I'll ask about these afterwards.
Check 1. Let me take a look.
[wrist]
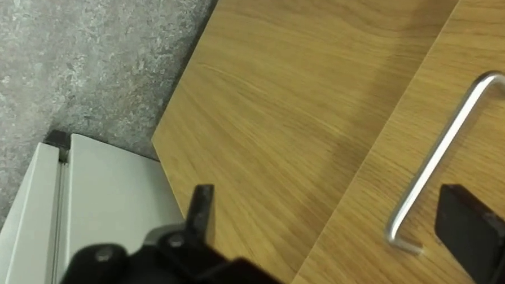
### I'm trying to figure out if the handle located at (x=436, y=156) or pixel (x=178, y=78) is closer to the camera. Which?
The handle located at (x=436, y=156)

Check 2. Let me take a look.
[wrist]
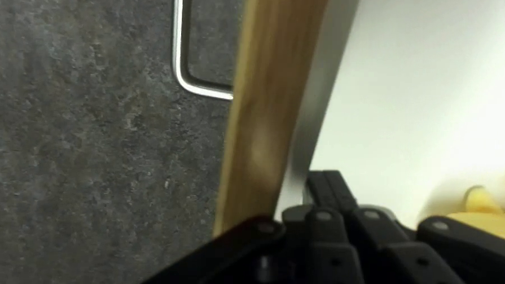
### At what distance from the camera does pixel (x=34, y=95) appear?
Approximately 44.4 inches

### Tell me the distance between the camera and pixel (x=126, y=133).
Approximately 46.0 inches

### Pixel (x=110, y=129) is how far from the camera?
Approximately 45.9 inches

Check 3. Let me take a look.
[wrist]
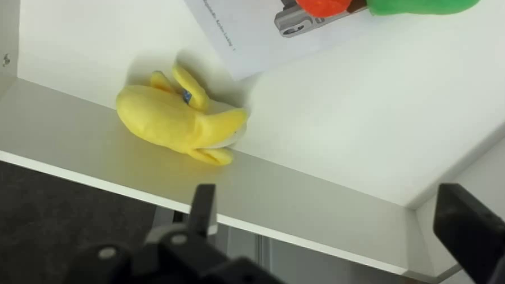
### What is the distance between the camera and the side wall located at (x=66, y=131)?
Approximately 15.6 inches

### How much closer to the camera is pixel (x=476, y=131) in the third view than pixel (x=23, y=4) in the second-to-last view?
21.9 inches

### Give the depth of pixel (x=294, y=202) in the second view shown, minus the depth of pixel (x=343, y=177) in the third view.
-12.9 inches

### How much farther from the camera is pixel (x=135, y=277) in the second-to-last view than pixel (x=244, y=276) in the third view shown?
57.1 inches

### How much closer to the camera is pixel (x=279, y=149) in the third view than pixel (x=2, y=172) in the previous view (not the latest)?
32.9 inches

